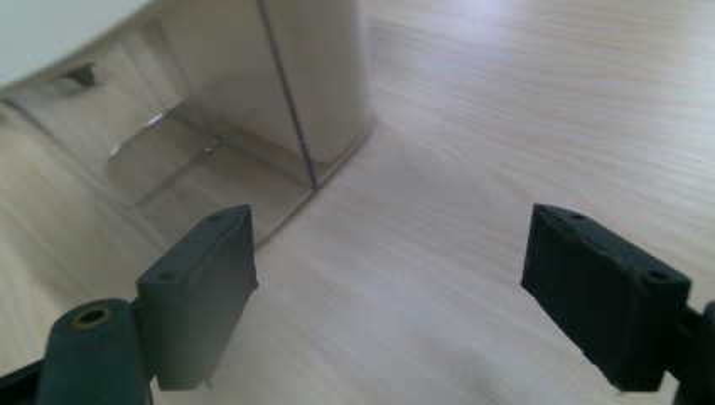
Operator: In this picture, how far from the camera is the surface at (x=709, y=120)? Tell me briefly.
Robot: About 20.1 cm.
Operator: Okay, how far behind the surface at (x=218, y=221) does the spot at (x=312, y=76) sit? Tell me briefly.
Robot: By about 8.7 cm.
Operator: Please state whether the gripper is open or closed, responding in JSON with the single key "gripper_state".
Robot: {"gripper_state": "open"}
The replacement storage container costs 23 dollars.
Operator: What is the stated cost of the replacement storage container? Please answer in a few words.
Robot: 23 dollars
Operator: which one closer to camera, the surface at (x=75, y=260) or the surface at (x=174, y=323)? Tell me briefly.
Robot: Closer: the surface at (x=174, y=323)
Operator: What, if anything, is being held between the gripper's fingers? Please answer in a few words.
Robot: Nothing is being held.
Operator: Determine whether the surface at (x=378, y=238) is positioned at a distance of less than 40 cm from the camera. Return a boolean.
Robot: True
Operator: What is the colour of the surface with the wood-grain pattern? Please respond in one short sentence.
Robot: The wood-grain surface is a light beige colour.
